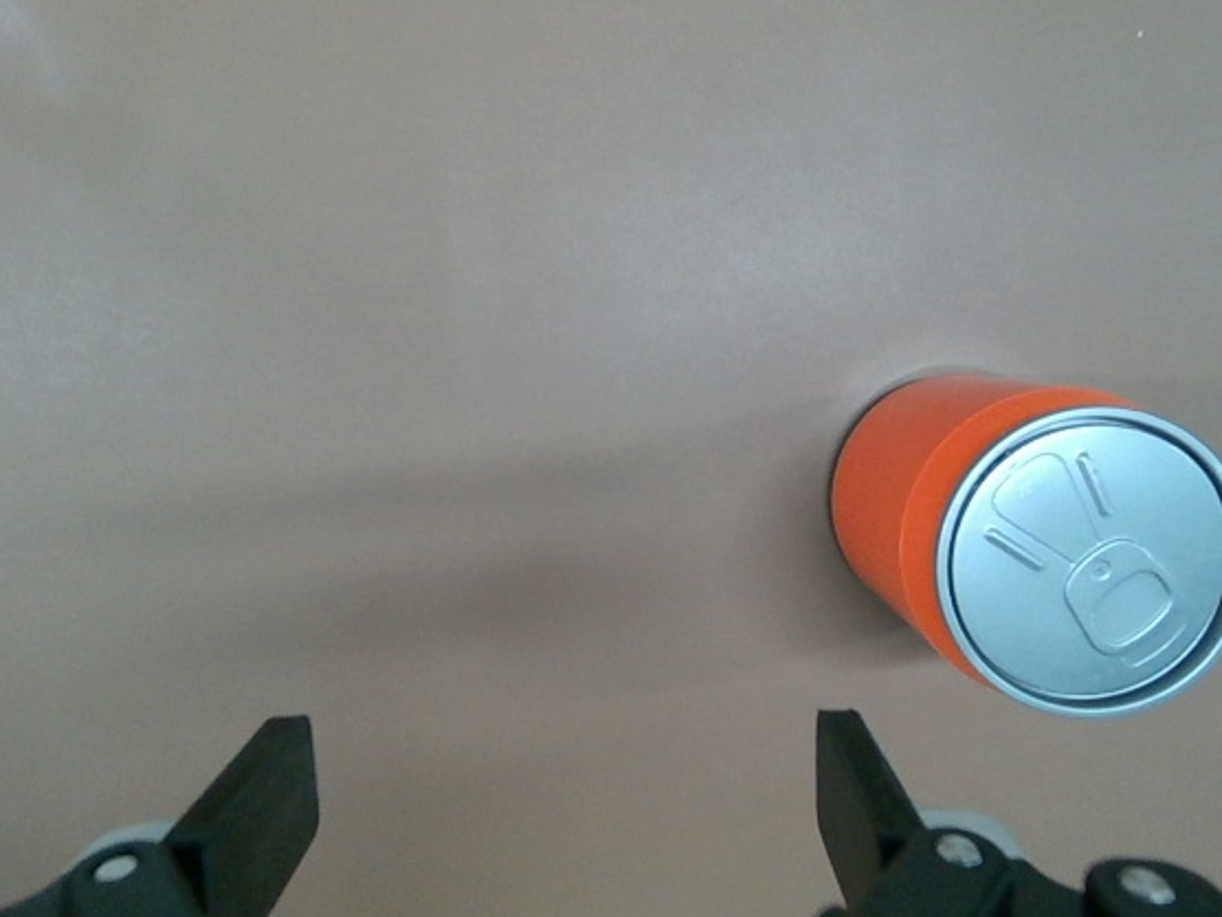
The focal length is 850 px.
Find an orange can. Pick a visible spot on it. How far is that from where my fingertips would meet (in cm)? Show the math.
Where the fingertips would meet: pixel (567, 724), depth ≈ 16.4 cm
Orange can: pixel (1049, 531), depth ≈ 44.1 cm
Ahead = object depth - fingertip depth = 44.1 - 16.4 = 27.7 cm
Right of the fingertips ≈ 23.3 cm
Down from the fingertips ≈ 0.1 cm
Total distance = √(ahead² + right² + down²) = √(27.7² + 23.3² + 0.1²) = 36.2 cm
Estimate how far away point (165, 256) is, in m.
0.636
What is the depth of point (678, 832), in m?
0.667
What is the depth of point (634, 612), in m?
0.652
